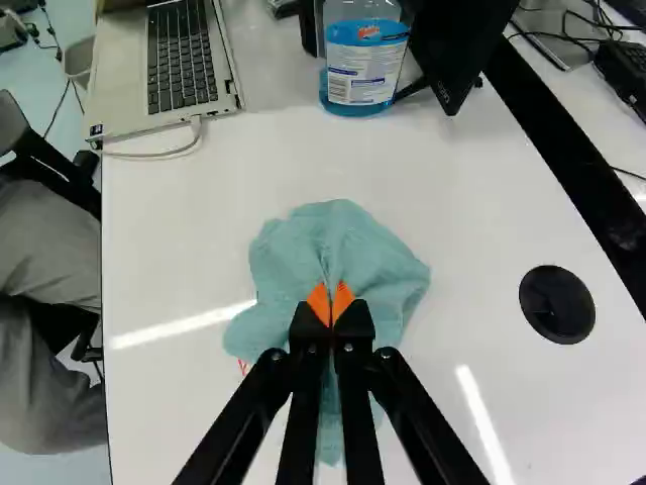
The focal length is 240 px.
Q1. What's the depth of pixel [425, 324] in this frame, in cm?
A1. 26.5

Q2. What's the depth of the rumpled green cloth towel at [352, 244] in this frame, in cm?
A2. 22.2

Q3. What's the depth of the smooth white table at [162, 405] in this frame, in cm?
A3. 23.7

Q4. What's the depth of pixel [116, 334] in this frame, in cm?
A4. 25.7

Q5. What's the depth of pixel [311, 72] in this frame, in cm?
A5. 38.7

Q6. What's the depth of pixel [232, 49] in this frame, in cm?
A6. 40.6

